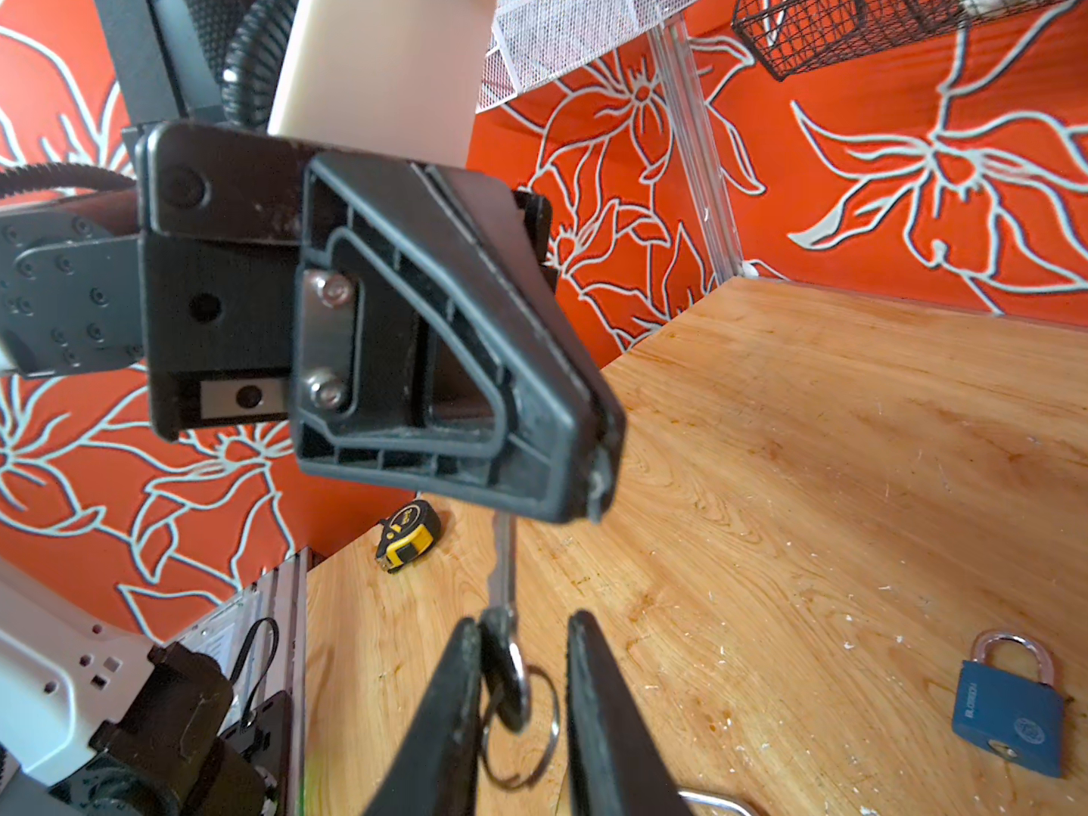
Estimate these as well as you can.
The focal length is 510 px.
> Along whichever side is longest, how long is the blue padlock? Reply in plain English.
6.6 cm or so.
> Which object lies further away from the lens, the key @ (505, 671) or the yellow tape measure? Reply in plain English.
The yellow tape measure, by depth.
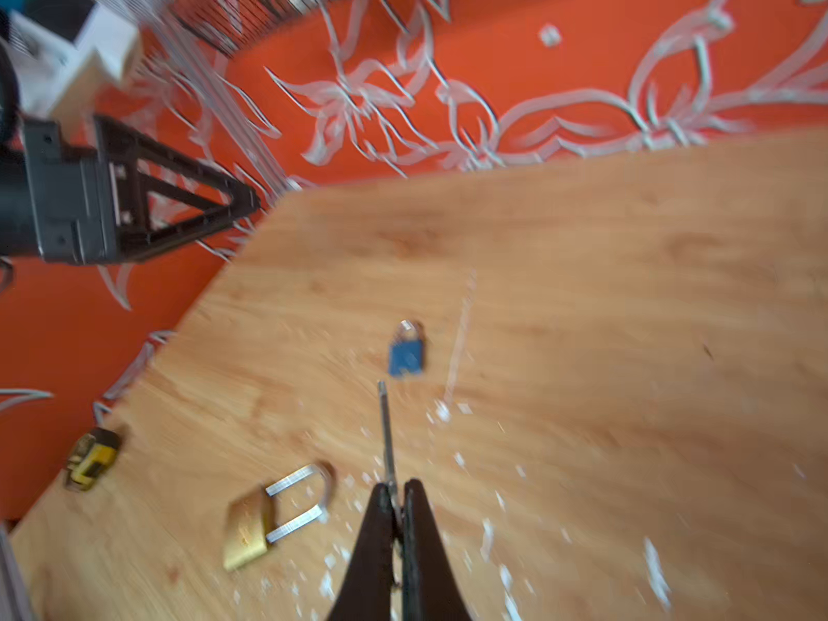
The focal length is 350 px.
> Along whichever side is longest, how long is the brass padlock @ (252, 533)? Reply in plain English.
11.4 cm or so.
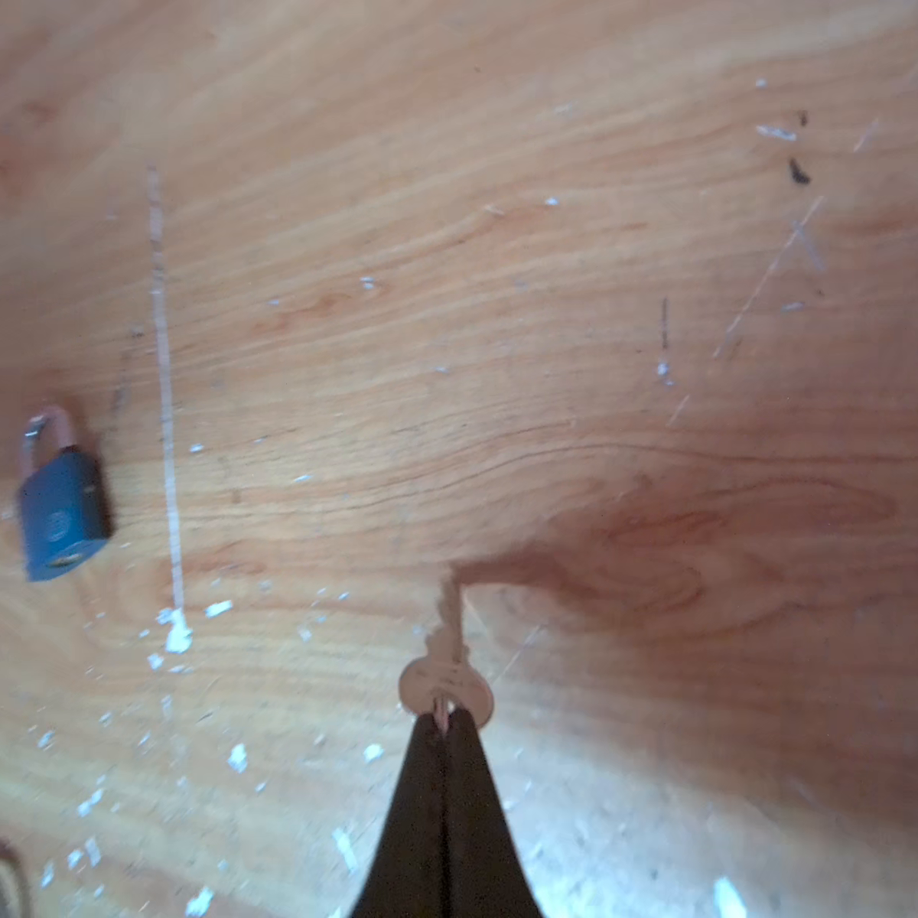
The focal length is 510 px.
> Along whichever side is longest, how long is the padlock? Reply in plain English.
7.1 cm or so.
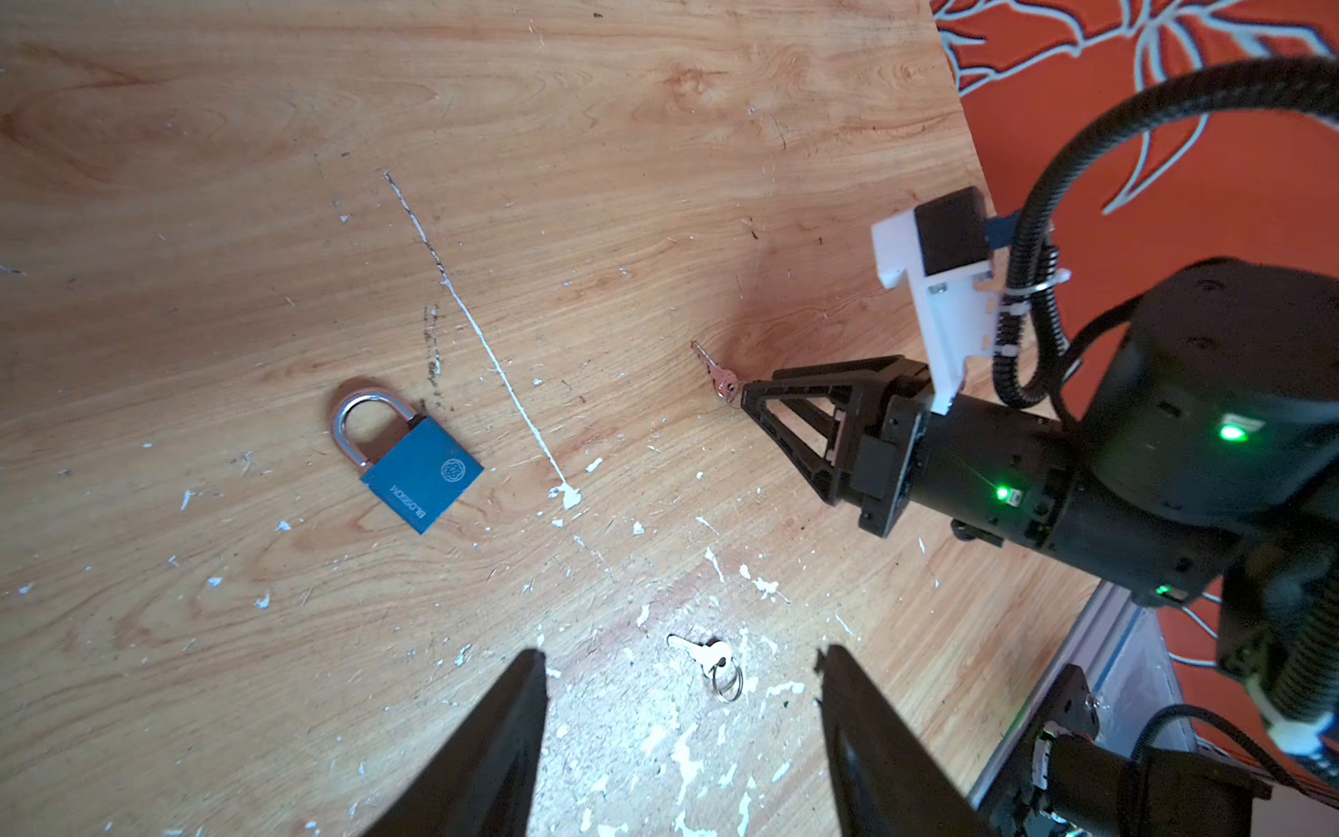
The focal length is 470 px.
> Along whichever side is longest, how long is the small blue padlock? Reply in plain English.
6.3 cm or so.
